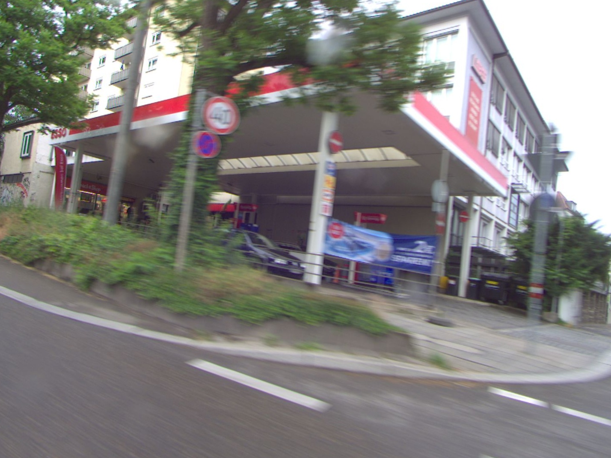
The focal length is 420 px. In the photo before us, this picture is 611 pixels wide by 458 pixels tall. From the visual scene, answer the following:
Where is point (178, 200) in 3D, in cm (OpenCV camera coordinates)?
(-229, -50, 746)

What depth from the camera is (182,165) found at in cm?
771

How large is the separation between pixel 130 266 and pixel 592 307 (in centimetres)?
4382

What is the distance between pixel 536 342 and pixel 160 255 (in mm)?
8364

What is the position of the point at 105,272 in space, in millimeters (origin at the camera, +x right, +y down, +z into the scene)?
(-3591, 747, 7364)

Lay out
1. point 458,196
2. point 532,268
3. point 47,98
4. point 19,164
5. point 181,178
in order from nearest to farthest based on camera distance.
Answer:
point 181,178 → point 47,98 → point 532,268 → point 458,196 → point 19,164

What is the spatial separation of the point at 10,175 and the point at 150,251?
1289 inches

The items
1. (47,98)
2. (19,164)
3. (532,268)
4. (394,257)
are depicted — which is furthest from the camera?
(19,164)

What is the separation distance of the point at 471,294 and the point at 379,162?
26.6 ft

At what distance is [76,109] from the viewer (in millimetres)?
16719

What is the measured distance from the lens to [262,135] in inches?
672

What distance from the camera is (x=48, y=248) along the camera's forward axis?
888cm

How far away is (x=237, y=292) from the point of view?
6112 millimetres

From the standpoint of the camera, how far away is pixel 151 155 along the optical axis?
23393mm

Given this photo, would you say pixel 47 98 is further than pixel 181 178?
Yes

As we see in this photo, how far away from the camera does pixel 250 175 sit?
86.2 feet

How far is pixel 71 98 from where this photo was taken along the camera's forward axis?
15457 millimetres

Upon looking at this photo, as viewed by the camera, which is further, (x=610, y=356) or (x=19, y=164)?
(x=19, y=164)

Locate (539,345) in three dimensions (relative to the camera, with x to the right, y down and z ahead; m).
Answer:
(4.94, 2.39, 9.31)

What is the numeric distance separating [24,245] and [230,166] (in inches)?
708

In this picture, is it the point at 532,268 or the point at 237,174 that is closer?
the point at 532,268

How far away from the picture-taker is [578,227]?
18862 mm

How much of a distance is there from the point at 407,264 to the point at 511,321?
20.8 ft
